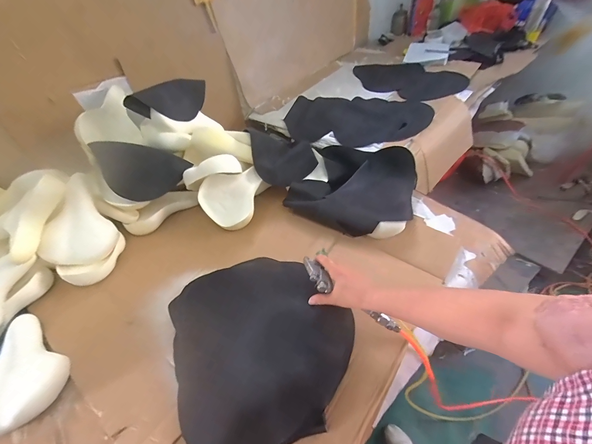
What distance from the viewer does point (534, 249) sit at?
1.512 meters

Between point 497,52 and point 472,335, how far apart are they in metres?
1.582

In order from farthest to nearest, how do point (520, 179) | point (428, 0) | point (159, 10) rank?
point (520, 179), point (428, 0), point (159, 10)

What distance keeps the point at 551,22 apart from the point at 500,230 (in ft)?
4.153

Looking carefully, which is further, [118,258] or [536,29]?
[536,29]

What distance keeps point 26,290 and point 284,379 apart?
28.65 inches

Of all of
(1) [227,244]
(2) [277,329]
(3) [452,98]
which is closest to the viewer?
(2) [277,329]

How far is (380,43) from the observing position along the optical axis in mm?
1598

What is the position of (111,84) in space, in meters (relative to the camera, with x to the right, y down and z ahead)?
(-0.643, -0.481, 0.973)

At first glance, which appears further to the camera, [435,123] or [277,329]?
[435,123]

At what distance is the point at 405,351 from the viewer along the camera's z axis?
0.598 meters

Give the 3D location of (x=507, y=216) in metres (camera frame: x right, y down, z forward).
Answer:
(1.203, -0.034, 1.588)

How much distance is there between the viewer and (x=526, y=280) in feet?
4.530

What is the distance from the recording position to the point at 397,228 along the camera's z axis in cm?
78.4

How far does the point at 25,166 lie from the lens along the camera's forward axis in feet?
3.053

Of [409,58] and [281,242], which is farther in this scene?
[409,58]

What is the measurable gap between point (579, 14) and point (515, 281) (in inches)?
61.19

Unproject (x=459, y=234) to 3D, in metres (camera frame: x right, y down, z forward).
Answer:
(0.470, 0.037, 0.799)

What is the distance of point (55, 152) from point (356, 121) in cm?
107.8

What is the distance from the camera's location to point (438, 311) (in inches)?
16.58

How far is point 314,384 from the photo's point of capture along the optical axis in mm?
519

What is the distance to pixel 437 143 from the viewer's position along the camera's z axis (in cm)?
120.7

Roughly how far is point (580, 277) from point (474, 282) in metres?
1.200
